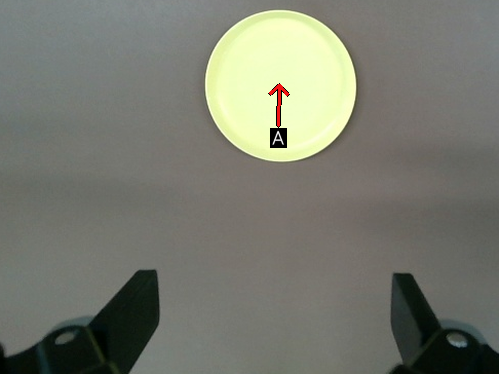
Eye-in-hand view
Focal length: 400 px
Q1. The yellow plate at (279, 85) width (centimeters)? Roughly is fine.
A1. Best guess: 19 centimeters.

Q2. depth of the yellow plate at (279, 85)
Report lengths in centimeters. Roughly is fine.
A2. Estimated at 50 centimeters.

